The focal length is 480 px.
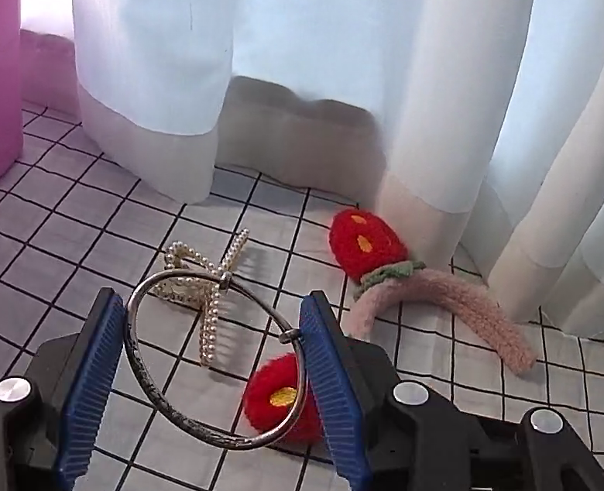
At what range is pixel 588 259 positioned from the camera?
0.33 meters

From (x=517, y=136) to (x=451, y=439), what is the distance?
327 millimetres

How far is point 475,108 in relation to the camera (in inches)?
10.79

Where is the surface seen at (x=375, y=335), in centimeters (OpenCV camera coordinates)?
(5.4, 6.5, 33.4)

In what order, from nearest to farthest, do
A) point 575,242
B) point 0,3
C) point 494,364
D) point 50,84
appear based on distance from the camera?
1. point 0,3
2. point 575,242
3. point 494,364
4. point 50,84

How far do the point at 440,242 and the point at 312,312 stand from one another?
266 millimetres

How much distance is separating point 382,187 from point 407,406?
30.9 centimetres

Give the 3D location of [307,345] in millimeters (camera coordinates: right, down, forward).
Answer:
(2, 25, 118)

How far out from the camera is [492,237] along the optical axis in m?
0.38

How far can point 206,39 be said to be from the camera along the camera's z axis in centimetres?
28.9

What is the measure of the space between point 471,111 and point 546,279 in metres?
0.15

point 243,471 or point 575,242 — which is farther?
point 575,242

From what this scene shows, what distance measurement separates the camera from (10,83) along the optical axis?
29.5 centimetres

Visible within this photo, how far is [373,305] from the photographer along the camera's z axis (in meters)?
0.31

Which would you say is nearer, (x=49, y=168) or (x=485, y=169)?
(x=485, y=169)

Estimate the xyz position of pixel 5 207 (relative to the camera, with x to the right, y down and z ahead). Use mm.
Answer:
(-233, -25, 321)

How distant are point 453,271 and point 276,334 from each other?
6.81 inches

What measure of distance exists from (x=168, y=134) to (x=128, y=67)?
0.06 meters

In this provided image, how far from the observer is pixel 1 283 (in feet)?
0.92

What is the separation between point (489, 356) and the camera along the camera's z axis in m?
0.34

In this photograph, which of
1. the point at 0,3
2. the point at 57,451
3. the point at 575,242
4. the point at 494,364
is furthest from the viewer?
the point at 494,364

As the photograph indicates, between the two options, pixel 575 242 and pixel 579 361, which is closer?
pixel 575 242

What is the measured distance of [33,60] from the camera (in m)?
0.38
